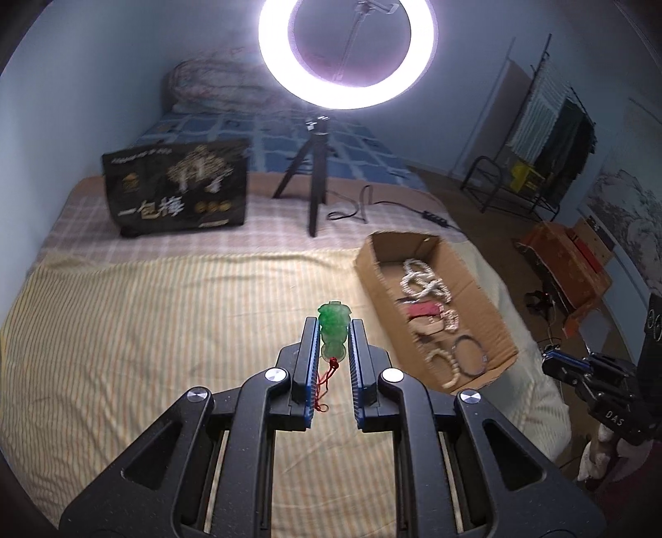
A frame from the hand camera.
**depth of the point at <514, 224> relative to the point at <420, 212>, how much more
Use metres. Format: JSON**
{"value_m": 1.209}

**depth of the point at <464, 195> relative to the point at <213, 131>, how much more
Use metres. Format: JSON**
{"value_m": 1.133}

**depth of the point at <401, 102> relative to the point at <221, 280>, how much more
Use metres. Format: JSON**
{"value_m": 1.206}

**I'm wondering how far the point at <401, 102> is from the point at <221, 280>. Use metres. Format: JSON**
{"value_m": 1.804}

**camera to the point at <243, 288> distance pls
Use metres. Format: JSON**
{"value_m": 0.328}

